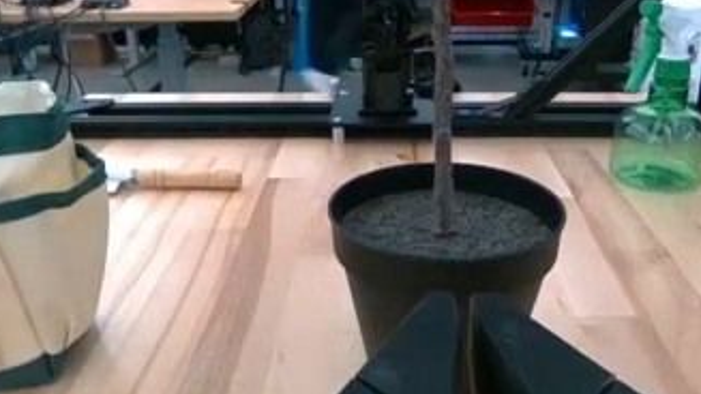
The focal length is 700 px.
Depth of the spot at pixel (509, 39) from the viewer?
Answer: Approximately 4.398 m.
camera to the spot at pixel (324, 341) distance pls
Answer: The depth is 0.417 m.
Tell me the distance from the camera to the spot at pixel (393, 365).
Answer: Roughly 0.078 m from the viewpoint.
Along the viewing direction, how far away is the spot at pixel (650, 123)?
Answer: 0.610 m, roughly.
Measure the straight-line distance from the spot at pixel (324, 341) to the spot at pixel (509, 39).
Answer: Roughly 4.258 m in a straight line.
Please report the distance between the lens and the spot at pixel (423, 189).
Answer: Maybe 0.408 m.
Do you think the spot at pixel (365, 262) or the spot at pixel (421, 204) is closer to the camera?
Answer: That would be the spot at pixel (365, 262).
